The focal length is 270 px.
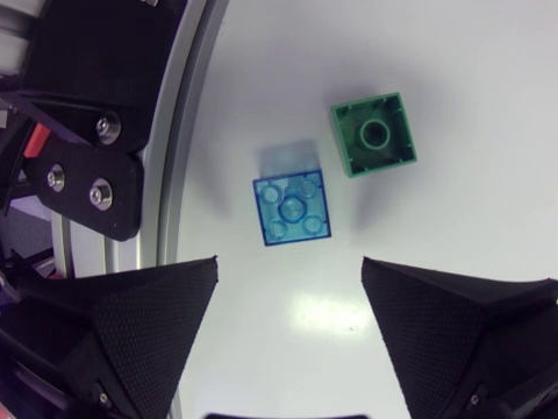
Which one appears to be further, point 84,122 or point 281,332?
point 281,332

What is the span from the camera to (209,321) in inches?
6.23

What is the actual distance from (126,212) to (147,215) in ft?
0.038

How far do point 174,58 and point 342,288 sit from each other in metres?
0.144

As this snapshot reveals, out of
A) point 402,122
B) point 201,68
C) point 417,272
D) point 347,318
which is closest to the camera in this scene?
point 417,272

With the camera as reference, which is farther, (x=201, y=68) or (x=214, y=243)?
(x=214, y=243)

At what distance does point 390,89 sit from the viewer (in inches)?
4.64

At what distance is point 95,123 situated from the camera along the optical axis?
8.9 centimetres

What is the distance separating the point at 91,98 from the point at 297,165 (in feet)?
0.327

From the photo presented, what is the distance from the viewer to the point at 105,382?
0.131 feet

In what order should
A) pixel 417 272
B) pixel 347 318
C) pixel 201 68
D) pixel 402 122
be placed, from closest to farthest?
pixel 417 272
pixel 402 122
pixel 201 68
pixel 347 318

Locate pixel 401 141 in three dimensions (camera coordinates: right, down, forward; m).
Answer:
(0.055, -0.030, 0.106)

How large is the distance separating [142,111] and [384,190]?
12.0 centimetres

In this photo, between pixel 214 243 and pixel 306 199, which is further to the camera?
pixel 214 243

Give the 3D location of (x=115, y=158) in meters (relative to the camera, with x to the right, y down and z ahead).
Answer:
(-0.070, -0.021, 0.096)

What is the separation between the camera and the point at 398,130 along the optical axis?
0.351 ft

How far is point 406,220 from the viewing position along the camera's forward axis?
0.426 ft

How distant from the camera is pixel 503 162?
114 mm

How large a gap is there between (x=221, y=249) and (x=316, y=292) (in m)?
0.059

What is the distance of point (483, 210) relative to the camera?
122 millimetres

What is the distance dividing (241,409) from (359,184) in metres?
0.201

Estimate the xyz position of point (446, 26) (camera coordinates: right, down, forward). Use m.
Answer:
(0.098, -0.107, 0.104)

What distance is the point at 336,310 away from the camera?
0.145 metres
